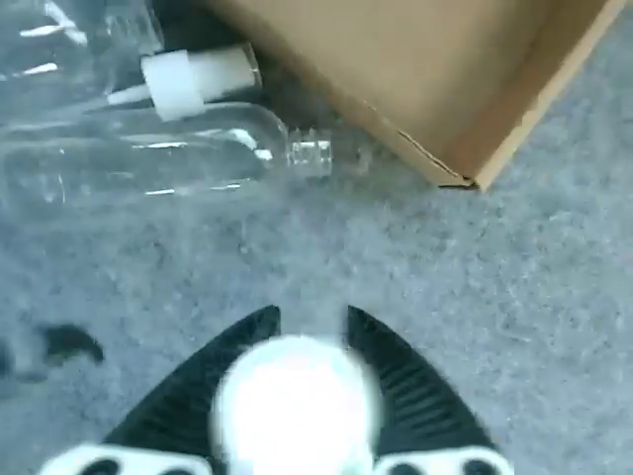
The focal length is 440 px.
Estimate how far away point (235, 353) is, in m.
0.096
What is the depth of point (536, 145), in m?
0.196
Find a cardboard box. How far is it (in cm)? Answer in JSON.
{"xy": [451, 79], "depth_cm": 18.9}
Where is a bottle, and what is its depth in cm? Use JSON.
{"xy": [64, 48], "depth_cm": 17.0}
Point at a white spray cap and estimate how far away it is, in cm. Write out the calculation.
Position in the image: (183, 79)
Edges: (148, 91), (257, 65)
Apparent span = √((257 − 148)² + (91 − 65)²) = 112 px
Real span ≈ 4.1 cm
Distance = focal length × real span ÷ apparent span = 440 × 4.1 ÷ 112 = 16.1 cm
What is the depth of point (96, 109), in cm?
18.0
